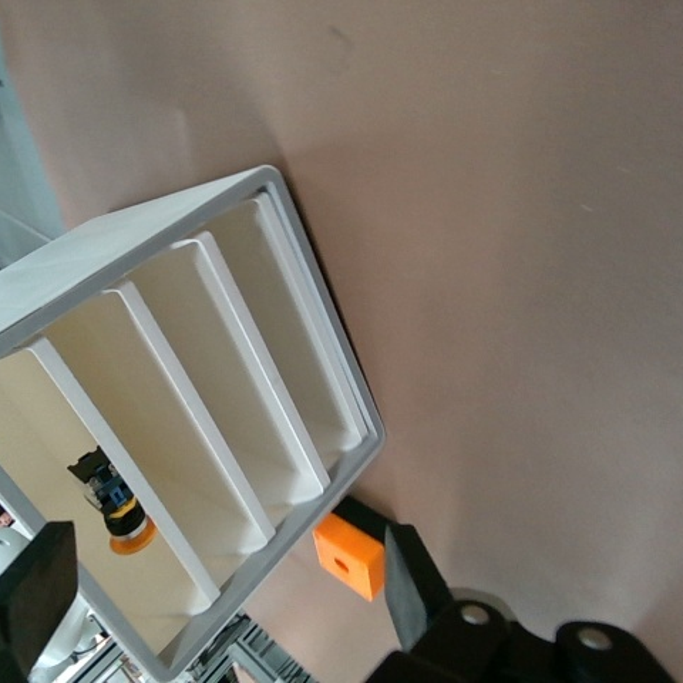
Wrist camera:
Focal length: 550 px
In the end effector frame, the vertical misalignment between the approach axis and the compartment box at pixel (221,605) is 165 millimetres down.
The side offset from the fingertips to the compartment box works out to 25 millimetres left.
